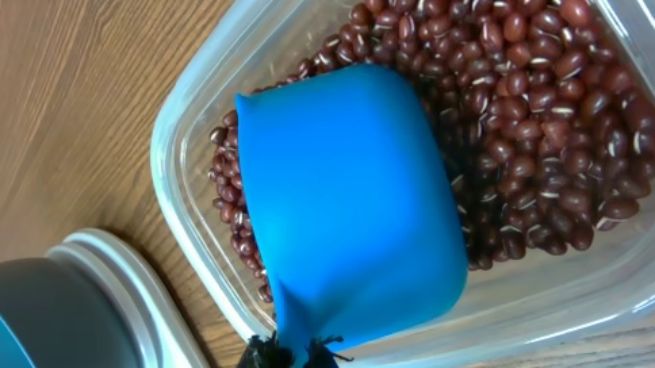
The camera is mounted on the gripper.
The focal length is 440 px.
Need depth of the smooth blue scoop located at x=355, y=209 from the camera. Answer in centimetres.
Around 10.7 centimetres
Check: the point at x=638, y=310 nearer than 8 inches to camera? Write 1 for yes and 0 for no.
1
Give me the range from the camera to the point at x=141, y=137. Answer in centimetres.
Around 28.6 centimetres
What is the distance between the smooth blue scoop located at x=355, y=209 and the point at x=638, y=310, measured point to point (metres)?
Around 0.064 metres
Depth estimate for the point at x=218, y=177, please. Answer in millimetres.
Around 173 millimetres
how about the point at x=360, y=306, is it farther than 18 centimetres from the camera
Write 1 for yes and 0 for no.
0
